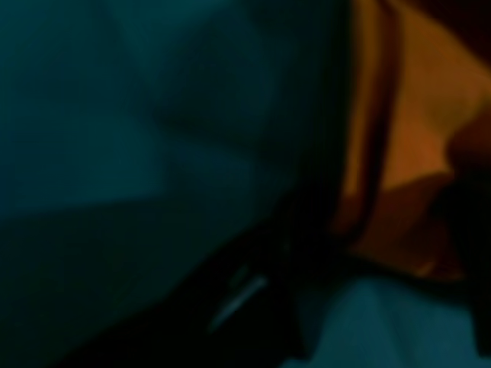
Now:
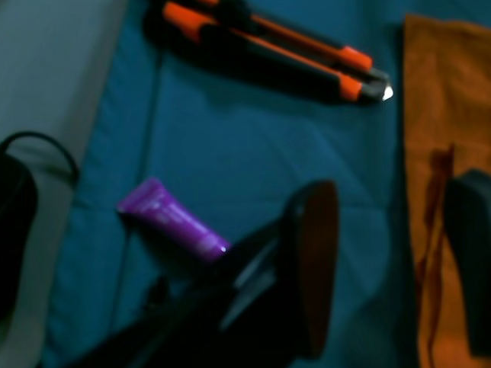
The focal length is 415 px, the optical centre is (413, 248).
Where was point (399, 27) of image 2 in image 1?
out of view
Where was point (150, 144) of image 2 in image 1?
out of view
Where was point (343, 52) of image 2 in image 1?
out of view
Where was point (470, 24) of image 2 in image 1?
out of view
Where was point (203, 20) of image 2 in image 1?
out of view
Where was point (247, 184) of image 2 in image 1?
out of view
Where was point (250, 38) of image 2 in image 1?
out of view
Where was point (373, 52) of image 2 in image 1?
out of view
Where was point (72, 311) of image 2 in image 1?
out of view
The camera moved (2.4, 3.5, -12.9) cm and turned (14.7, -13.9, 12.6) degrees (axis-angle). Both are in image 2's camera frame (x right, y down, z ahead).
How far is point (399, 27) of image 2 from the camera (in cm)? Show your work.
Same point in image 1: out of view, so can't triangulate
Depth ≈ 28.1 cm
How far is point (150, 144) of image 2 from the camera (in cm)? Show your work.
Same point in image 1: out of view, so can't triangulate
Depth ≈ 24.3 cm
